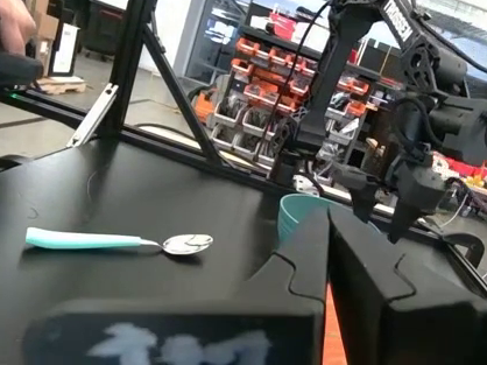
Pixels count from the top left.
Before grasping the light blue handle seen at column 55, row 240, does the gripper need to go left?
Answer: Yes.
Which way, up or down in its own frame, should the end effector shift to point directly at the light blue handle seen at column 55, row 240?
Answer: Down.
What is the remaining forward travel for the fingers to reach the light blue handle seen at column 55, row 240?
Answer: Roughly 9 inches.
